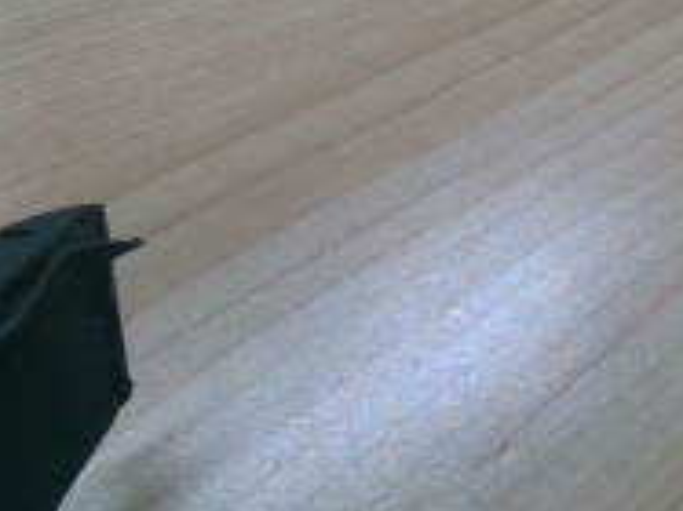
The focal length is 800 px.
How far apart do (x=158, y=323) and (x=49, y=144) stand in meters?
0.04

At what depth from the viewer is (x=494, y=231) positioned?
0.15m

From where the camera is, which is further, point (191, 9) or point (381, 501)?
point (191, 9)

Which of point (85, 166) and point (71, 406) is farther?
point (85, 166)

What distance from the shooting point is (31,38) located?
0.549 ft

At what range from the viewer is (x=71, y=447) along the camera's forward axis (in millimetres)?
90

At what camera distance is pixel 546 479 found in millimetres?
122

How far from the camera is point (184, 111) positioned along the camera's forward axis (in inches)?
6.29

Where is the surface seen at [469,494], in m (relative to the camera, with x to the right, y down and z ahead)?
(0.020, 0.037, 0.120)

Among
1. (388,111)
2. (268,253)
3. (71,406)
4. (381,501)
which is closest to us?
(71,406)

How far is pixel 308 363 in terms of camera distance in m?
0.13

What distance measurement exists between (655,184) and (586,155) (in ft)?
0.05

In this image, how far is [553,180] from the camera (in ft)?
0.52

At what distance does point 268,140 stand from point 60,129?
39 millimetres

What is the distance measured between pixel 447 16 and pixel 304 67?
3.8 centimetres

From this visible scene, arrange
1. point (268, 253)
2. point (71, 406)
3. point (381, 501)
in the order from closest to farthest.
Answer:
point (71, 406), point (381, 501), point (268, 253)

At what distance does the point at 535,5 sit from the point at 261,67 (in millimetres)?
70

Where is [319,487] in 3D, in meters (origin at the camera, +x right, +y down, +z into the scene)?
(-0.003, 0.035, 0.119)

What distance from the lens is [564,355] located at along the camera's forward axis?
5.29 inches

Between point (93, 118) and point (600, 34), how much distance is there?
11.5cm

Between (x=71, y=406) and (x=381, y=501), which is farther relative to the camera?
(x=381, y=501)

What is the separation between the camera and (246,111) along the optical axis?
0.16 meters

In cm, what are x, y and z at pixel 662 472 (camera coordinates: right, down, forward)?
(5.2, 3.5, 12.3)
